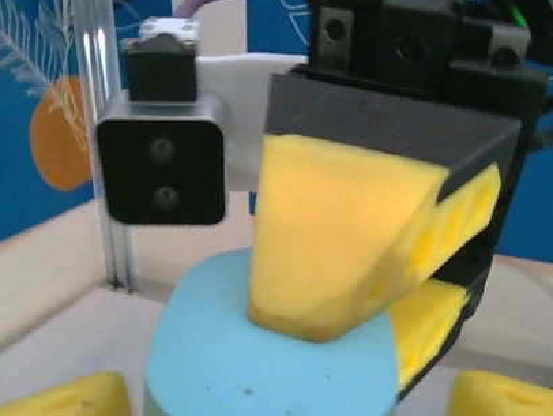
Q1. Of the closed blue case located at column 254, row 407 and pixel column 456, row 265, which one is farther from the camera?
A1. pixel column 456, row 265

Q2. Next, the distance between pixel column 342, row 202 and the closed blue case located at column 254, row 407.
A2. about 1.3 inches

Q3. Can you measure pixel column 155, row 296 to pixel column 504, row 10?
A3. about 29.3 inches

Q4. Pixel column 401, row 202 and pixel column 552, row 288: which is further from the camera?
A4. pixel column 552, row 288

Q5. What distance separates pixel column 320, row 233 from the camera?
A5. about 3.4 inches

